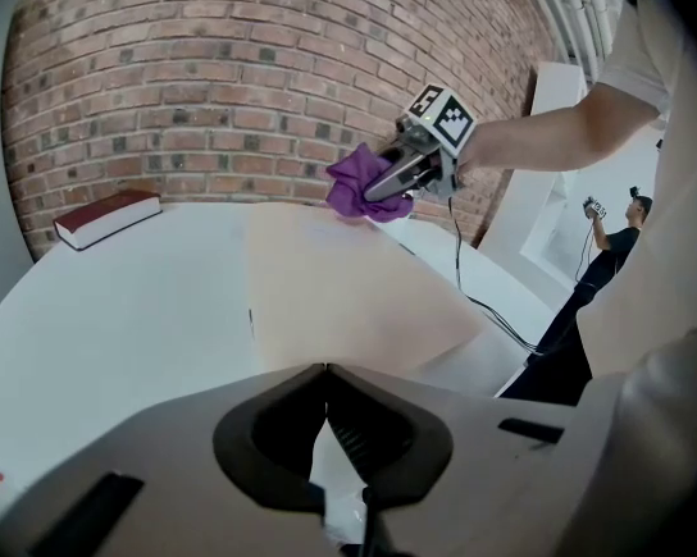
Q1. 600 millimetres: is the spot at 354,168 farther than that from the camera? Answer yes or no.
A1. No.

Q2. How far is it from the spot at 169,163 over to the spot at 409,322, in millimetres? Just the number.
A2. 649

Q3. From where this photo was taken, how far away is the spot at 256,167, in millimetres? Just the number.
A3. 463

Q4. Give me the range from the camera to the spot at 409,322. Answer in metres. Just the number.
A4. 0.178

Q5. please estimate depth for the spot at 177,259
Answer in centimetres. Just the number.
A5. 23.4

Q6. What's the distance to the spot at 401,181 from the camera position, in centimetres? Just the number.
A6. 25.4

